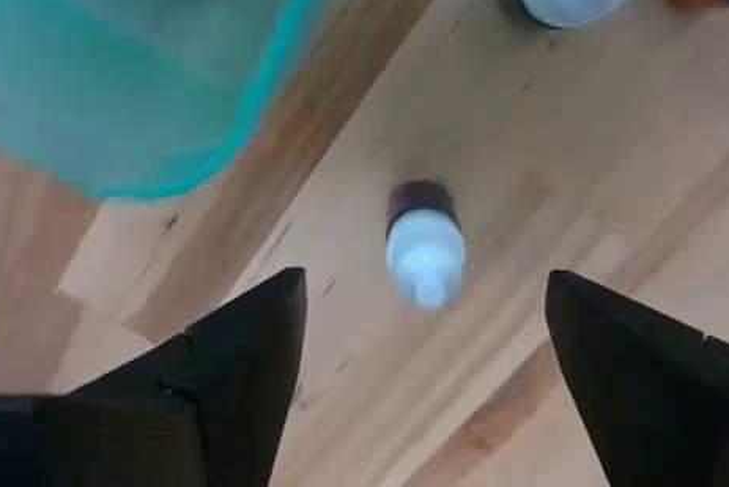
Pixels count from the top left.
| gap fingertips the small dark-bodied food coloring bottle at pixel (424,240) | 14 millimeters. |
